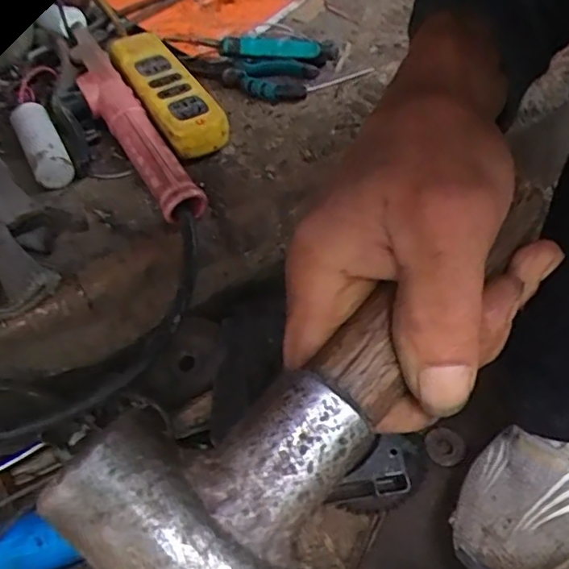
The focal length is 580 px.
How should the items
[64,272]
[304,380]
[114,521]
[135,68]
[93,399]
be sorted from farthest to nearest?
[135,68]
[64,272]
[93,399]
[304,380]
[114,521]

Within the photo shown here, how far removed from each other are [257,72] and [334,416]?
0.53 m

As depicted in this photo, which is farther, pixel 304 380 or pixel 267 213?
pixel 267 213

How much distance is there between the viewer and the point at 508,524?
1.341 feet

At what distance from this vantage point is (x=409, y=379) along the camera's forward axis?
18.4 centimetres

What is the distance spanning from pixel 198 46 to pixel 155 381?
394 mm

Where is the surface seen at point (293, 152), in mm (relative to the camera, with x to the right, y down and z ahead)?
(9, -128, 559)

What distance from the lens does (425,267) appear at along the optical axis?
6.85 inches

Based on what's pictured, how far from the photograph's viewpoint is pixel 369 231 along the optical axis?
0.19 metres

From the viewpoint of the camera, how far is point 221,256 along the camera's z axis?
0.53 m

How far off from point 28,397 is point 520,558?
1.235 feet

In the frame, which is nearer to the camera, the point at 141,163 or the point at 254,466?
the point at 254,466

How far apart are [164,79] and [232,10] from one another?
0.21 m

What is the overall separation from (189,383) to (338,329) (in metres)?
0.37

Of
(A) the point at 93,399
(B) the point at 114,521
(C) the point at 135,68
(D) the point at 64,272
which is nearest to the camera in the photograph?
(B) the point at 114,521

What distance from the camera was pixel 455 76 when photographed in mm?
212

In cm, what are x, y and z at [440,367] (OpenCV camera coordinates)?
(4.8, 2.6, 17.7)

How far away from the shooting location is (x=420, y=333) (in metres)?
0.17

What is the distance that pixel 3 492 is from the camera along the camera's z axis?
1.543 ft

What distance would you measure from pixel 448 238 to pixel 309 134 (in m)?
0.42

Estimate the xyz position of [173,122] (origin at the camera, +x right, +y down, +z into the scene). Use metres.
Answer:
(-0.102, -0.149, 0.530)

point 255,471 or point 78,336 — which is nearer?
point 255,471

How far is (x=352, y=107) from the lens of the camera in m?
0.59
